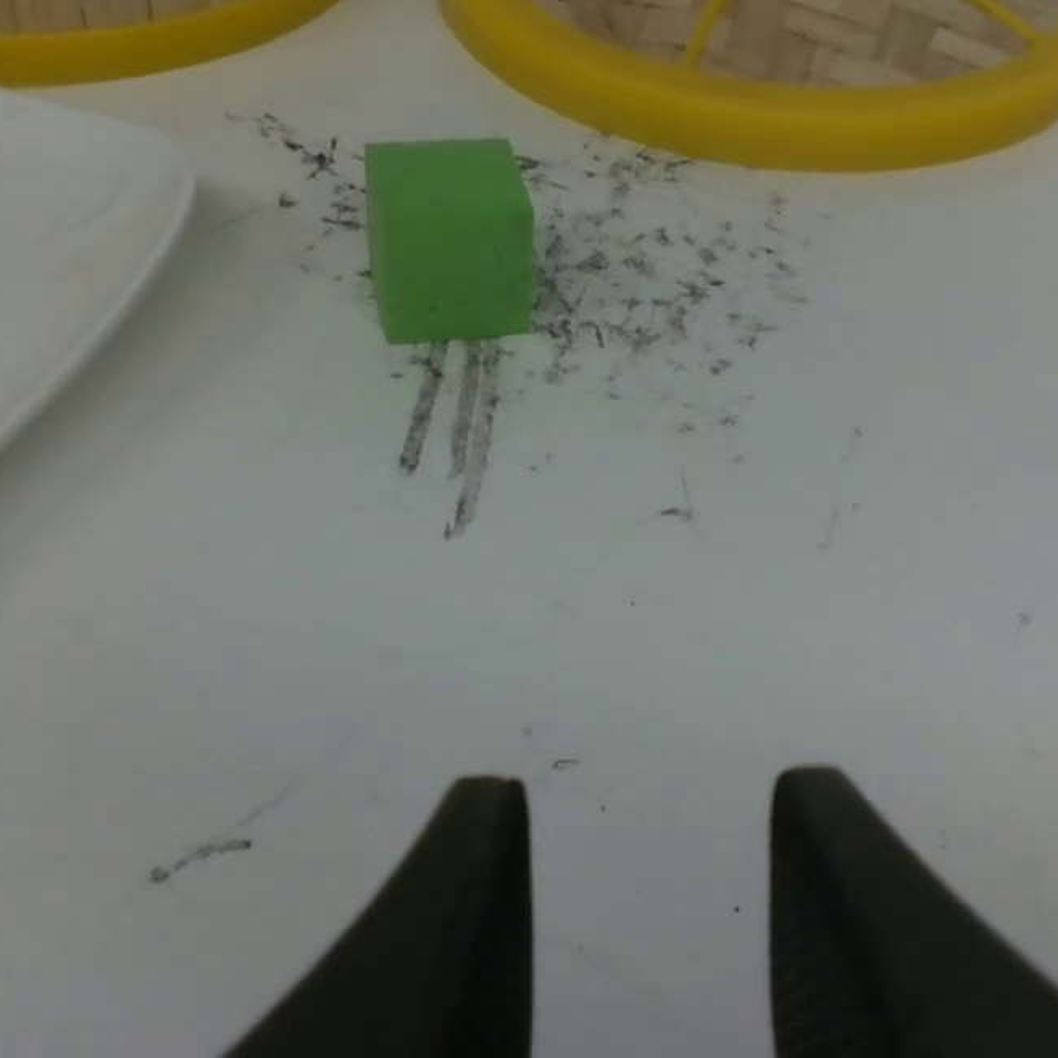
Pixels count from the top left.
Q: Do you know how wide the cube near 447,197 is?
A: That'd be about 3.7 cm.
